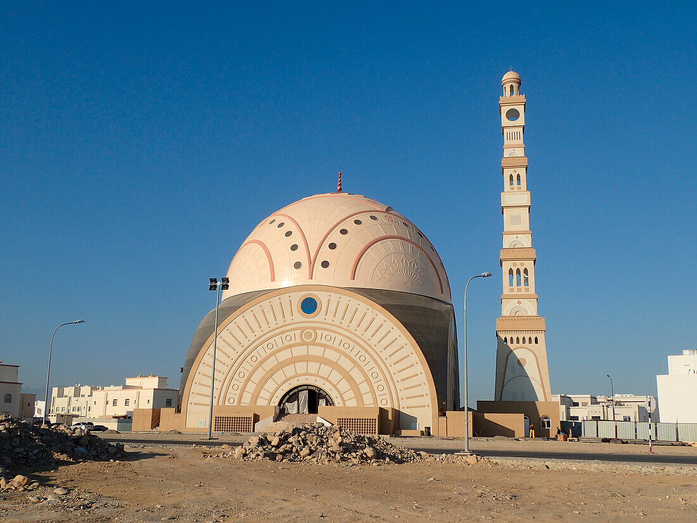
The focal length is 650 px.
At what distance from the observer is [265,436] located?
73.6ft

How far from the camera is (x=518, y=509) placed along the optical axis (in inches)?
560

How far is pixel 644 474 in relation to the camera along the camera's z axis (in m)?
20.0

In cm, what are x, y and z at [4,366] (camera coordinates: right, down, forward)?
(-3494, 1061, 6594)

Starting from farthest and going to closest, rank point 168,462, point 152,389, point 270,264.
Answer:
point 152,389 > point 270,264 > point 168,462

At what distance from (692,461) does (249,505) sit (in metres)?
19.1

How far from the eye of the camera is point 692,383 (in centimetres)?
5584

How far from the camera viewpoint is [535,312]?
49094mm

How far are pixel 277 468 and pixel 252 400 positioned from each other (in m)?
20.7

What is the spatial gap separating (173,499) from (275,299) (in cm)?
2690

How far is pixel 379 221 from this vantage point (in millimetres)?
47562

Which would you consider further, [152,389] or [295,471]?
[152,389]

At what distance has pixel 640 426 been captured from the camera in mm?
46094

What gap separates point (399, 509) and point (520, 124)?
46257 mm

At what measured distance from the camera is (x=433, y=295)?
47.0 metres

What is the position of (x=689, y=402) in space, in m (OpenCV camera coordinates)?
(29.25, 12.06, 55.72)

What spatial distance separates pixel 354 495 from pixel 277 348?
25.4 m

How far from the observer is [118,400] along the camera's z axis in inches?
2889

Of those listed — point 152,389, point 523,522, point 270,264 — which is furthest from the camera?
point 152,389

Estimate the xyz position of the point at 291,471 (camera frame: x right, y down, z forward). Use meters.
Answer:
(-1.67, 6.16, 19.09)

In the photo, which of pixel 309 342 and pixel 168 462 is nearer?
pixel 168 462

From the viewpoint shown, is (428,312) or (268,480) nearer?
(268,480)

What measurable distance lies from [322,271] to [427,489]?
28732 mm
